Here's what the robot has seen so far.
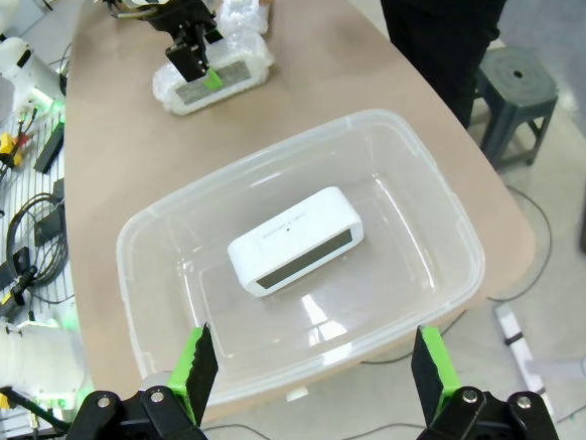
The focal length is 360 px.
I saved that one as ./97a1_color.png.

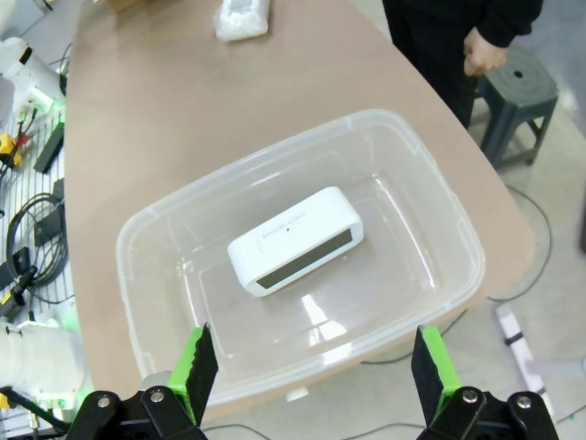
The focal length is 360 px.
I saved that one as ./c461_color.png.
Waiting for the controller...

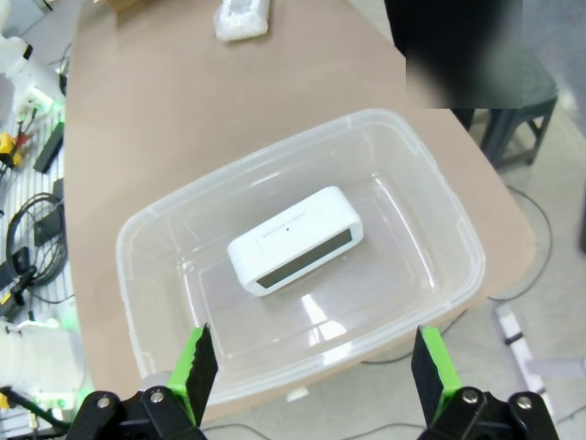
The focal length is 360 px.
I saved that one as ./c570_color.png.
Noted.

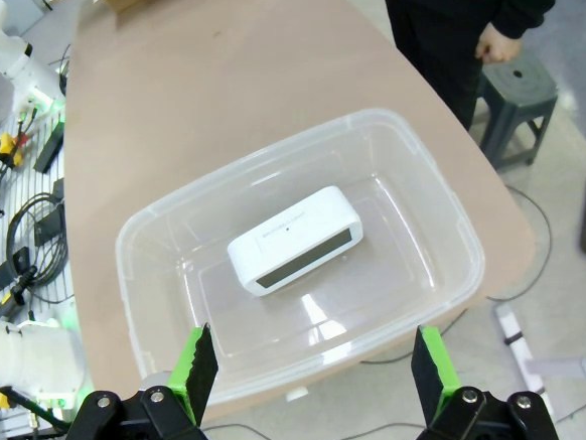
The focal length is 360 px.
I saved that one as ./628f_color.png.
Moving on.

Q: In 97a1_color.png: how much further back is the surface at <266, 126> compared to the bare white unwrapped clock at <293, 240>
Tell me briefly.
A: 15.0 centimeters farther.
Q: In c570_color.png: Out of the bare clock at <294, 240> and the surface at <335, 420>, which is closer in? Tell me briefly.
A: The closer one is the bare clock at <294, 240>.
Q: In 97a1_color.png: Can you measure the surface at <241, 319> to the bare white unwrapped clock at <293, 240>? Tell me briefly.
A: ~12.6 centimeters
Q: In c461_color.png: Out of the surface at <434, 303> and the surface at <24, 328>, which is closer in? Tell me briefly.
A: Should be the surface at <434, 303>.
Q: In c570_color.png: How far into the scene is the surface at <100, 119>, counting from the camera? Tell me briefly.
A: Estimated at 59.9 centimeters.
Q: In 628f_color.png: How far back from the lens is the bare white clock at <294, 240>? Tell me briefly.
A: Looks like 35.1 centimeters.
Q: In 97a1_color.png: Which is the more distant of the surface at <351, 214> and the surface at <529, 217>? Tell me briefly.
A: The surface at <529, 217>, it's more distant.
